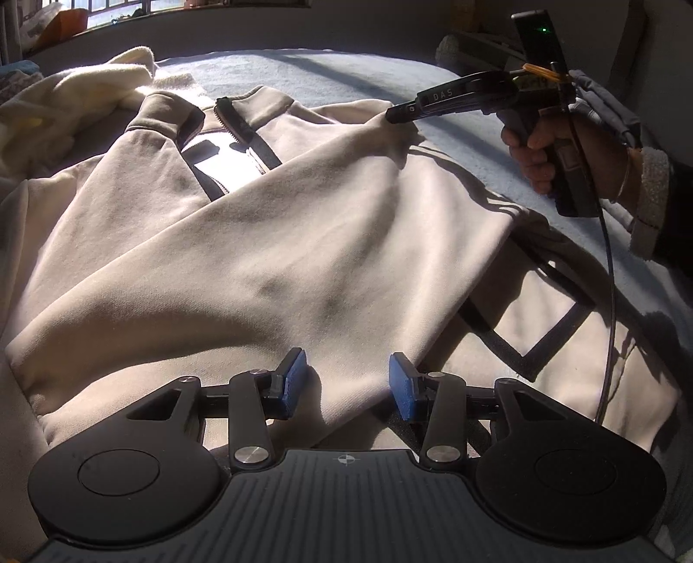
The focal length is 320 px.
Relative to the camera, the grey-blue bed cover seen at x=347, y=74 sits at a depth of 56.5 cm.
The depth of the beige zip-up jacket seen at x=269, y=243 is 19.9 cm.
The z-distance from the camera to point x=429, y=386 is 10.5 cm.
